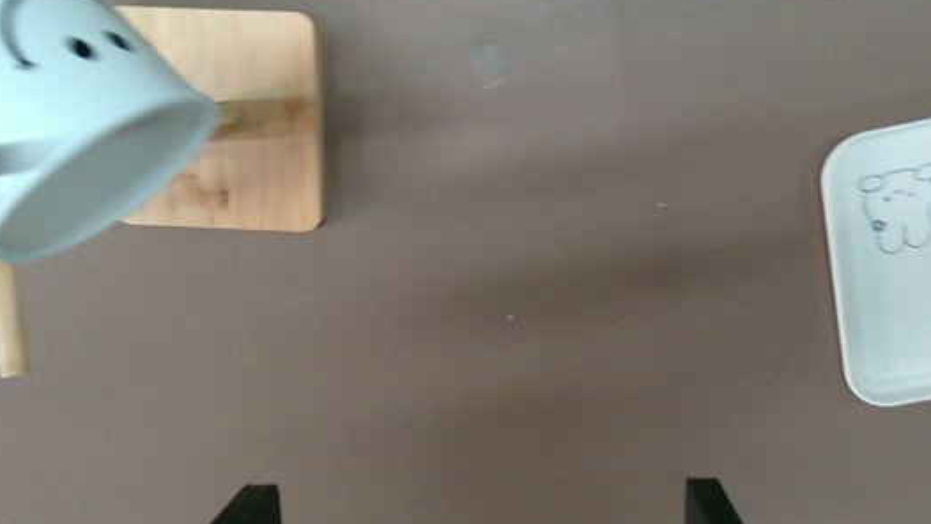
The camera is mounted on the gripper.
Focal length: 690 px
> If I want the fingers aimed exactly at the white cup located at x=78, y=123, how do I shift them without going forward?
14.2 cm left, 9.5 cm up
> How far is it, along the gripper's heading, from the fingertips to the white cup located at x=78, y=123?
7.3 cm
